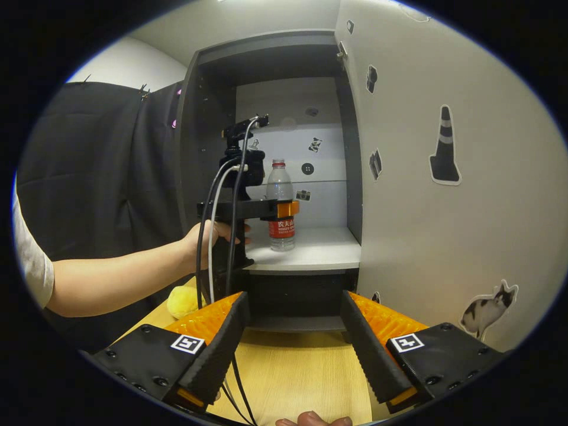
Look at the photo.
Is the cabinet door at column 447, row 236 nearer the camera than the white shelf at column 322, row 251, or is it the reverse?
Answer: the cabinet door
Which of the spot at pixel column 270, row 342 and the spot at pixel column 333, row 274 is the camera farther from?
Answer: the spot at pixel column 333, row 274
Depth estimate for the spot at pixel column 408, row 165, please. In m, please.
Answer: 0.148 m
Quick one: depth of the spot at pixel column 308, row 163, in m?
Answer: 0.555 m
